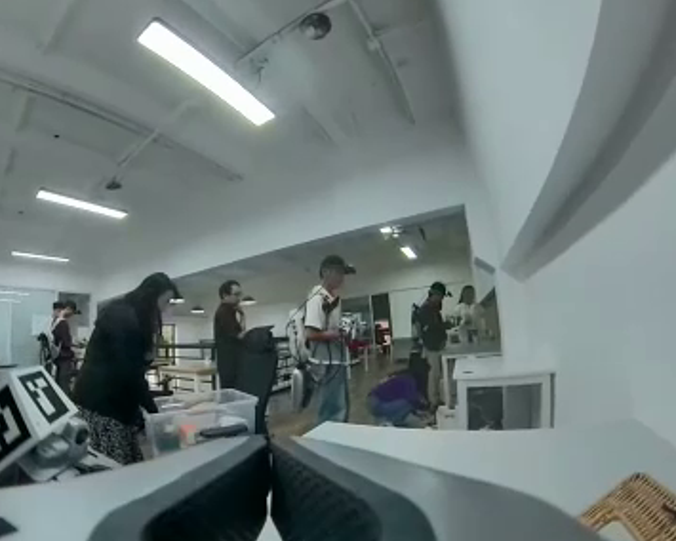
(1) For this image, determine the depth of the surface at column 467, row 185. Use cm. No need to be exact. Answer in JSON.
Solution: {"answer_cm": 263}
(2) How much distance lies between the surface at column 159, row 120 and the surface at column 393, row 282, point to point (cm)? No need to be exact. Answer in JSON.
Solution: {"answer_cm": 483}
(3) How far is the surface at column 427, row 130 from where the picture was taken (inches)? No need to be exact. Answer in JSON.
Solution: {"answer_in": 113}
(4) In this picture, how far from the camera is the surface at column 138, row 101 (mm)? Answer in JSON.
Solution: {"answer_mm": 2262}
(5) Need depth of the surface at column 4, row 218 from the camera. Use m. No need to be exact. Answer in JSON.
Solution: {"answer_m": 3.36}
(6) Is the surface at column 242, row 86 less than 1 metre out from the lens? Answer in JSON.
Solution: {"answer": false}
